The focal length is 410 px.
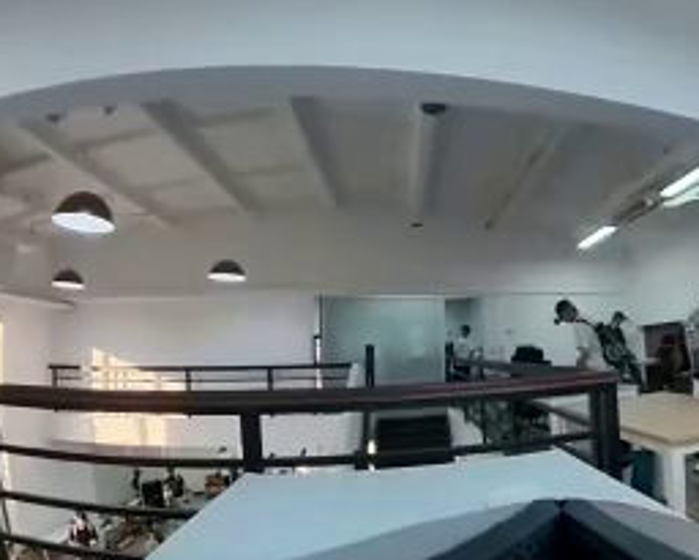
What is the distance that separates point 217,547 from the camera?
75.6cm

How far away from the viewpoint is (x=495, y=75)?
57.84 inches

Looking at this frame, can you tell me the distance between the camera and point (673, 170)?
3.782 metres

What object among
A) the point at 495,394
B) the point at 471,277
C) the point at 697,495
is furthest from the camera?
the point at 471,277

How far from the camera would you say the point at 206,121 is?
497.5 centimetres

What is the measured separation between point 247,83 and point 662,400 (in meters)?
2.564

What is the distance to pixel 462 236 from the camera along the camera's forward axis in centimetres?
637.5

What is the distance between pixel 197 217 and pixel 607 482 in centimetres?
710.3

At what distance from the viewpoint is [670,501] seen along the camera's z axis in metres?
1.024

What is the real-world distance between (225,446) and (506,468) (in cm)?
600.5

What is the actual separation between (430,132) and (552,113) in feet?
9.905

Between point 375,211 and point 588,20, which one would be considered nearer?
point 588,20

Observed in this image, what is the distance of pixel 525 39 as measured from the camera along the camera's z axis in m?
1.499

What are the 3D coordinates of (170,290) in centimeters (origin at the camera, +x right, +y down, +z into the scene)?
(-277.3, 14.9, 688.1)

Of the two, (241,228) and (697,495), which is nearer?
(697,495)

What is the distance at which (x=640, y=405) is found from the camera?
1720mm

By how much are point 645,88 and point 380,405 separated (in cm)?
171.0

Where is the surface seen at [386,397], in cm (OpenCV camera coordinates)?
(10.5, 38.1, 136.1)

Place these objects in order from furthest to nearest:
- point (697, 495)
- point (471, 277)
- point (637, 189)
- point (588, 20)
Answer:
point (471, 277), point (637, 189), point (697, 495), point (588, 20)

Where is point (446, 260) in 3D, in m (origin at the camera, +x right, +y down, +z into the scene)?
(1.448, -0.304, 6.344)

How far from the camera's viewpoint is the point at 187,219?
7.092 meters

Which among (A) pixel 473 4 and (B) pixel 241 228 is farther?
(B) pixel 241 228

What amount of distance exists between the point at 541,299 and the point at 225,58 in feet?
17.366
